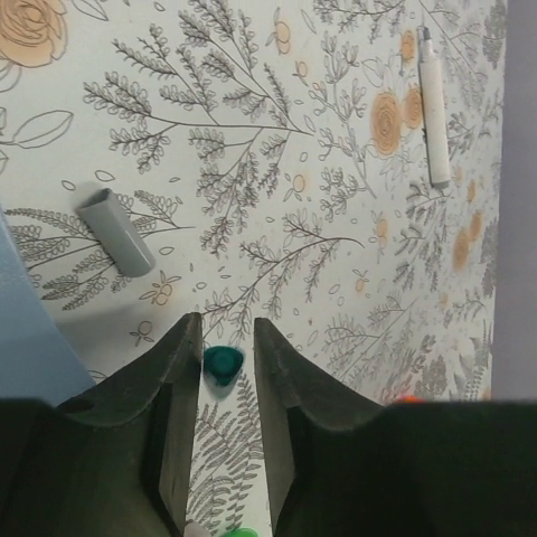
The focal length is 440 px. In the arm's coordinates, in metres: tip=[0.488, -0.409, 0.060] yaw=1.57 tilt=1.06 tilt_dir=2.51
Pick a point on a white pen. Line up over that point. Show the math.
White pen: at (430, 67)
Going straight down, the gripper lands at: (165, 312)
Gap right in the image: about 0.208 m
Gap up in the image: about 0.142 m
Image right, in the arm's axes = (cos(yaw), sin(yaw)) = (cos(1.57), sin(1.57)) = (0.001, 1.000)
Image up, in the arm's axes = (-sin(yaw), cos(yaw)) = (-1.000, 0.001)
Move = gap right * image right + gap up * image up = 0.208 * (0.001, 1.000) + 0.142 * (-1.000, 0.001) = (-0.142, 0.208) m
Target = tip + move = (0.488, -0.409) + (-0.142, 0.208) = (0.346, -0.201) m
Length of the move = sqrt((-0.142)^2 + 0.208^2) = 0.252 m
Lined up before moving (within 0.02 m)? 0.252 >= 0.02, so no
